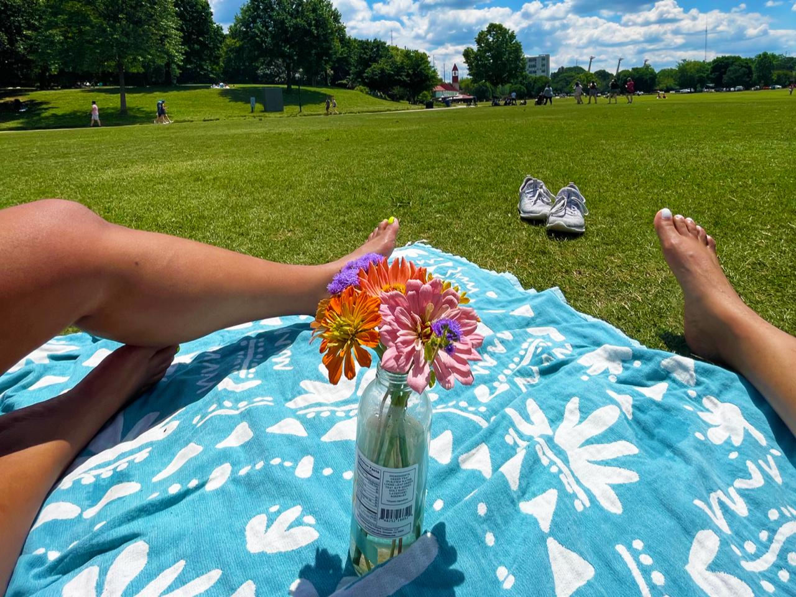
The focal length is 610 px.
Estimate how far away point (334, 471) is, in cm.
75.5
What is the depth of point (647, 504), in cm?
68.9
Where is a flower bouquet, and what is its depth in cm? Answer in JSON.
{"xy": [398, 388], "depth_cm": 48.5}
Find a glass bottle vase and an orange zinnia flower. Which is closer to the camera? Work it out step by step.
Glass bottle vase: at (389, 469), depth ≈ 51.6 cm
Orange zinnia flower: at (346, 331), depth ≈ 46.1 cm
Compare the depths: 46.1 < 51.6
Closer: orange zinnia flower
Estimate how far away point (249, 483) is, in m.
0.726
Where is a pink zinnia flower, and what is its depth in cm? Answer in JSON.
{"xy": [423, 337], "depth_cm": 45.2}
